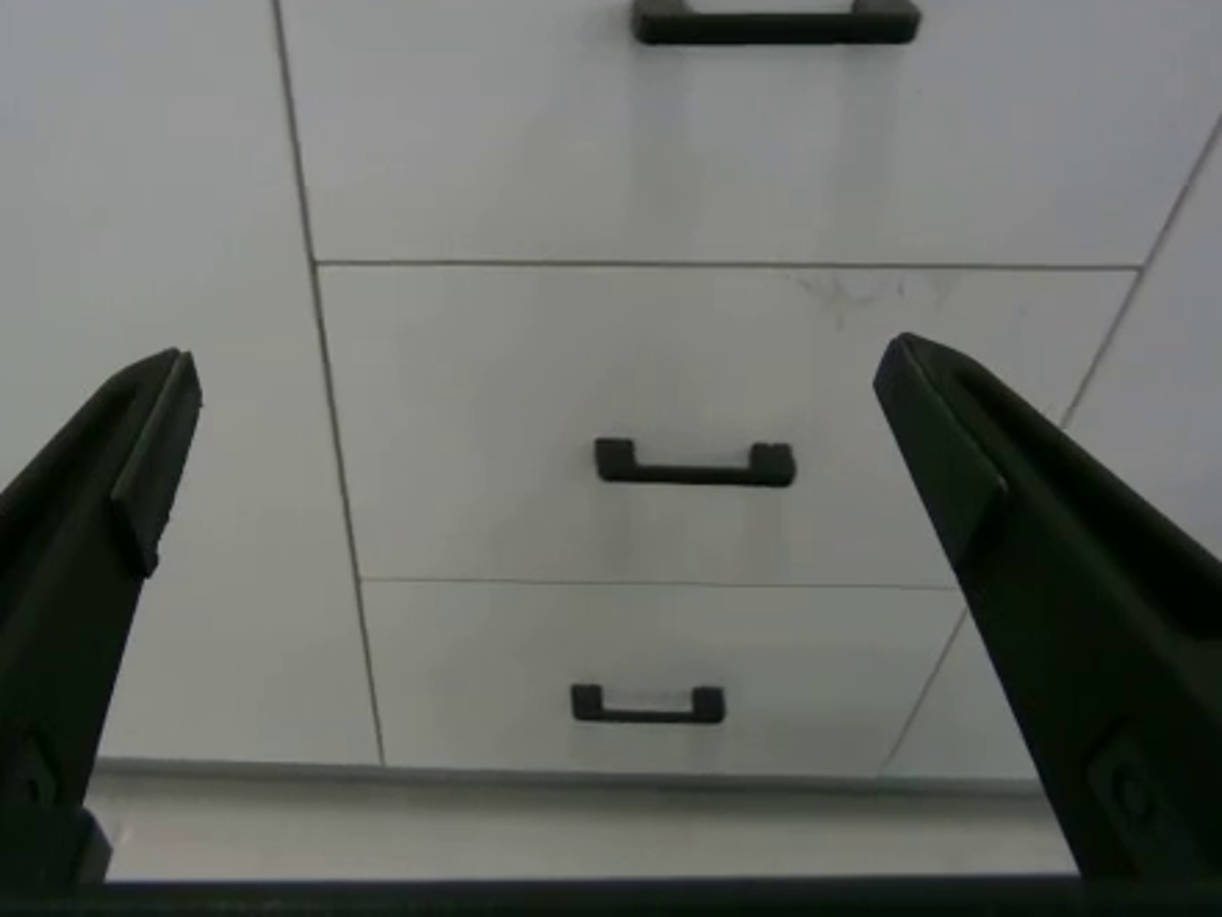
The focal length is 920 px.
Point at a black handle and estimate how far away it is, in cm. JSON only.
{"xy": [882, 18], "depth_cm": 32.8}
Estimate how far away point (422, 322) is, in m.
0.44
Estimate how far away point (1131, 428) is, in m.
0.47
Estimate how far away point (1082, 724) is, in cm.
9.1
